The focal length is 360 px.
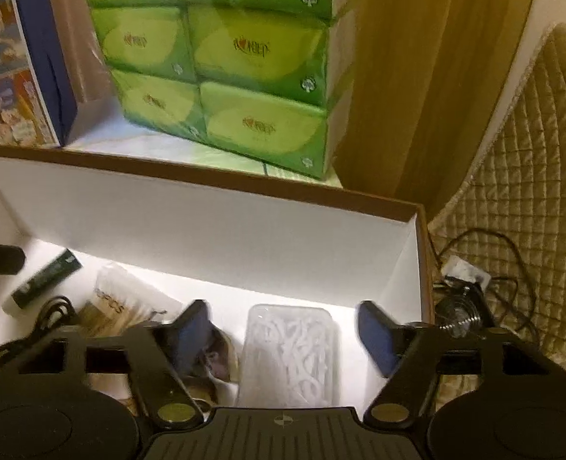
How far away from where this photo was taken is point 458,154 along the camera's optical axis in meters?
0.740

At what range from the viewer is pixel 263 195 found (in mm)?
198

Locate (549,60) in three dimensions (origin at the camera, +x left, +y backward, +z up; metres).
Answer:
(-0.434, -0.425, 0.272)

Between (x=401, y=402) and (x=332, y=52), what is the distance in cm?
26.0

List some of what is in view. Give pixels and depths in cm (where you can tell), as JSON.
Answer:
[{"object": "box stand green tissue packs", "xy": [225, 39], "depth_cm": 27.7}, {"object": "black cable", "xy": [40, 322]}]

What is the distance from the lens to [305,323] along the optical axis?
0.850 ft

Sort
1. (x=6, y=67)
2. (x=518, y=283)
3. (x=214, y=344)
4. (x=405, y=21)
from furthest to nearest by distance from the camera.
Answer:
1. (x=518, y=283)
2. (x=405, y=21)
3. (x=6, y=67)
4. (x=214, y=344)

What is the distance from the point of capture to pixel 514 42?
53.1cm

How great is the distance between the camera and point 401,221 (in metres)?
0.190

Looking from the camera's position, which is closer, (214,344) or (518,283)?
(214,344)

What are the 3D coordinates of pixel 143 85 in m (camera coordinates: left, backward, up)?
(0.155, -0.359, 0.159)

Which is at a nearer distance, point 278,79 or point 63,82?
point 278,79

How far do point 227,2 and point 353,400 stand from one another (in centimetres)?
30.9

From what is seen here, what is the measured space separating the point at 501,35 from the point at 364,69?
296 millimetres

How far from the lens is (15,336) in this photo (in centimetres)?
23.4

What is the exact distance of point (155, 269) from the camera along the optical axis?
0.282m

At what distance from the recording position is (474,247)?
0.679 meters

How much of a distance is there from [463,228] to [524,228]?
16.7 cm
